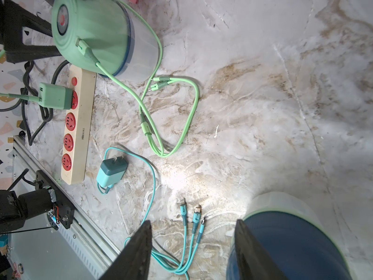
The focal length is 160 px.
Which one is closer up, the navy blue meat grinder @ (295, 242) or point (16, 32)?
The navy blue meat grinder @ (295, 242)
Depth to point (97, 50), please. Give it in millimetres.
Approx. 183mm
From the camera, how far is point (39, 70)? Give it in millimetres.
Approx. 465mm
